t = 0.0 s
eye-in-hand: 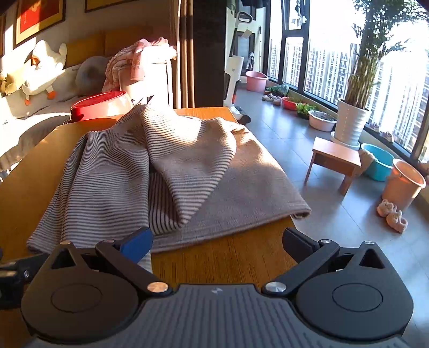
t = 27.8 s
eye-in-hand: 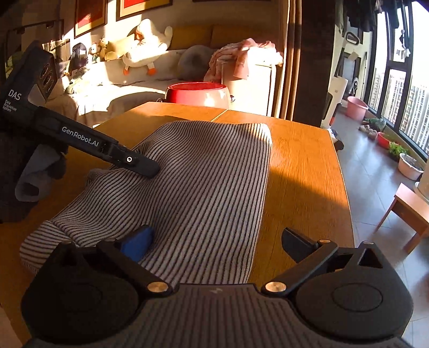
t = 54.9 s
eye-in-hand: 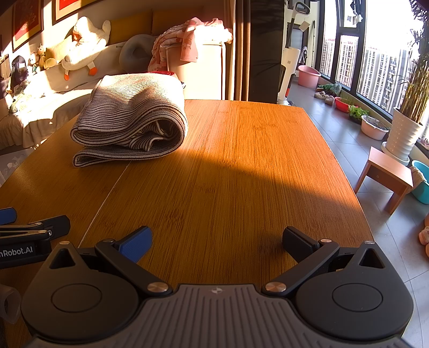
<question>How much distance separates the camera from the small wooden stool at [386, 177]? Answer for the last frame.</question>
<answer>Close to 2.6 feet.</answer>
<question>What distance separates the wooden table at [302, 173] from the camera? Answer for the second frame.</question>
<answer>Roughly 0.9 feet from the viewpoint.</answer>
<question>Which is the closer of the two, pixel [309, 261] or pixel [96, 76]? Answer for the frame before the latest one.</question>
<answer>Pixel [309, 261] is the nearer one.</answer>
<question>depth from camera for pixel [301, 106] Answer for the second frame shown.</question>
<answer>Looks like 4.1 feet.</answer>
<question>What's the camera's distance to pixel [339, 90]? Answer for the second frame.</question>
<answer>I'd say 4.4 feet.</answer>
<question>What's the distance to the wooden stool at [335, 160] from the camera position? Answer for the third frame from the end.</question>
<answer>Around 3.3 feet.</answer>
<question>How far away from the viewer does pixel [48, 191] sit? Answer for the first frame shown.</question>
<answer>0.9 feet or so.</answer>
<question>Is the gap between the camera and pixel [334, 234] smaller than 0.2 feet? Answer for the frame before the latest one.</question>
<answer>no</answer>
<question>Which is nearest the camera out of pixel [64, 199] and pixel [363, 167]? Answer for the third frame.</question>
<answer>Pretty sure it's pixel [64, 199].</answer>
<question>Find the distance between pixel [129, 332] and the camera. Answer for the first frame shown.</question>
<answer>About 0.1 feet from the camera.</answer>
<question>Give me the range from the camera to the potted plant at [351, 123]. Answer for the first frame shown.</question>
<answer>It's roughly 4.4 feet from the lens.</answer>
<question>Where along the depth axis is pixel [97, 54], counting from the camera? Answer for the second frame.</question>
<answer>The camera is 5.6 feet from pixel [97, 54].</answer>
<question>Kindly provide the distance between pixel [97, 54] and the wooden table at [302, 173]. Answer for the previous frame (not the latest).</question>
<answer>I get 8.6 feet.</answer>
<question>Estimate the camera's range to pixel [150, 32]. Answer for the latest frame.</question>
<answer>Approximately 3.8 feet.</answer>
